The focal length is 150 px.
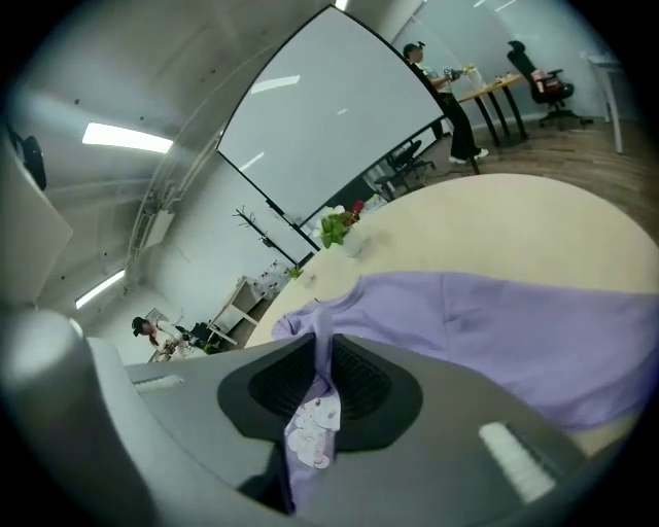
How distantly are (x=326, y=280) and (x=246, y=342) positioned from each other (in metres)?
3.088

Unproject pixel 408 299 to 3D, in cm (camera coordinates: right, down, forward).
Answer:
(11.5, 5.6, 20.1)

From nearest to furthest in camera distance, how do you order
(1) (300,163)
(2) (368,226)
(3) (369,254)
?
(3) (369,254), (2) (368,226), (1) (300,163)

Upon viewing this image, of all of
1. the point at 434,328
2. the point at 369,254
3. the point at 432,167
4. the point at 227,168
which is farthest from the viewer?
the point at 227,168

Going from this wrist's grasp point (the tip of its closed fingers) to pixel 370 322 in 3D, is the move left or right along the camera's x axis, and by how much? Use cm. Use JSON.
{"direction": "right", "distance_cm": 7.4}

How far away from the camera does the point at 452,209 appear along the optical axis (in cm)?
26.6

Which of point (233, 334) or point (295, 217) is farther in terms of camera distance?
point (233, 334)

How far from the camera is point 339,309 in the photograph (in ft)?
1.003

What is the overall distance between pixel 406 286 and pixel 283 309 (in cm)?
44.7

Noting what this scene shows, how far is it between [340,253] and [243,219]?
288.3 centimetres

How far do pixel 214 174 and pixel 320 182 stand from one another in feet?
9.349

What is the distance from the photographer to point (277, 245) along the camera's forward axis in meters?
2.987

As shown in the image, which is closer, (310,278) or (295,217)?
(310,278)

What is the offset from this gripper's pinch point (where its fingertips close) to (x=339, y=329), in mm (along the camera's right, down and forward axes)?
(30, 75, 161)

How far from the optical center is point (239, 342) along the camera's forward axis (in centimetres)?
289.5

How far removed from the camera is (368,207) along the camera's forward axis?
1.233 m

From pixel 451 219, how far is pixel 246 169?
3.885 feet

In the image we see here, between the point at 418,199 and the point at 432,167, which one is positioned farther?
the point at 432,167

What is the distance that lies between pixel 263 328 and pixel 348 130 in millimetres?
1038

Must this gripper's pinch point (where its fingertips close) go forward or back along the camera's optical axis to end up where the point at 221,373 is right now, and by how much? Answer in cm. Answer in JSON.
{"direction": "back", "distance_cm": 5.1}

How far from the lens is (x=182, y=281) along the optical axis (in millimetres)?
3123

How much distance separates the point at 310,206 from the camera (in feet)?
3.397

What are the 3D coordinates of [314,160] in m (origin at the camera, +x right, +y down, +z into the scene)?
(-0.072, -0.589, 0.832)

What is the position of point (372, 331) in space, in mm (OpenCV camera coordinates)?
(67, 107, 212)

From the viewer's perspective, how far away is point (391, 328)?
0.627ft

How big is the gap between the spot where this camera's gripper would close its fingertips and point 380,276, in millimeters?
195

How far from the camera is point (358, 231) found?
536 millimetres
